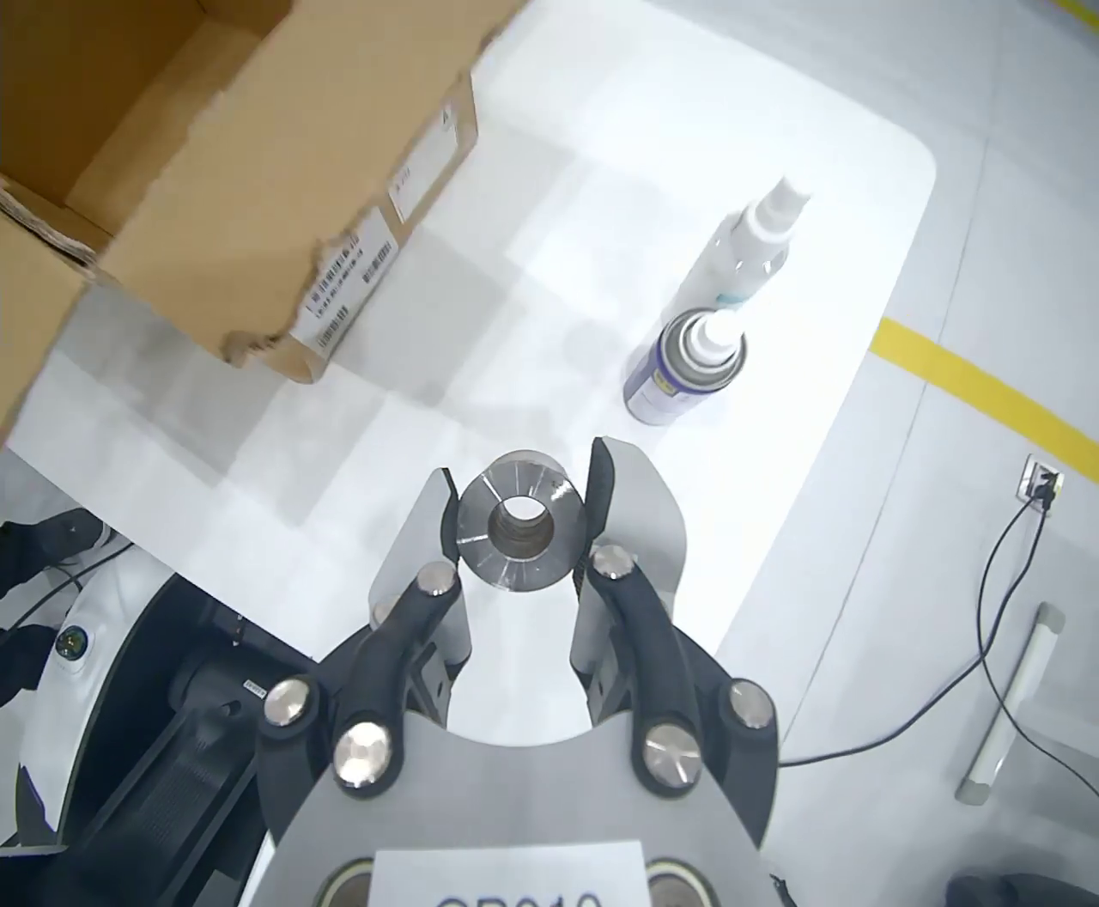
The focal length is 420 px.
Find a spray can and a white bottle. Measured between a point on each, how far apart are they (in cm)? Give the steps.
Spray can: pixel (700, 350), depth ≈ 19.6 cm
White bottle: pixel (745, 253), depth ≈ 19.9 cm
Difference in the image plane ≈ 5.5 cm
Depth difference = 19.9 − 19.6 = 0.3 cm
Distance = √(difference in the image plane² + depth difference²) = √(5.5² + 0.3²) = 5.5 cm
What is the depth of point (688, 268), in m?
0.308
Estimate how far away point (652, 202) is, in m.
0.311
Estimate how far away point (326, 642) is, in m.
0.291
